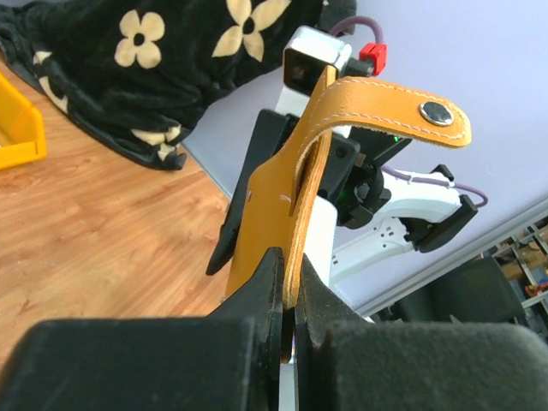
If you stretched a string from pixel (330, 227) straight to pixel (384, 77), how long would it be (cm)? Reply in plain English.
I get 60.3 cm.
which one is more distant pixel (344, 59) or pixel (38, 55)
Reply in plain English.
Pixel (38, 55), I'd say.
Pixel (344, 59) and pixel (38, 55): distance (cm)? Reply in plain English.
roughly 65.8 cm
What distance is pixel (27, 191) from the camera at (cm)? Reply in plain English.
55.2 cm.
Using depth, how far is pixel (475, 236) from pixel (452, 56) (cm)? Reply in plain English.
It comes to 40.3 cm.
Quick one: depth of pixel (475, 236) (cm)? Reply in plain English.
Looks like 83.4 cm.
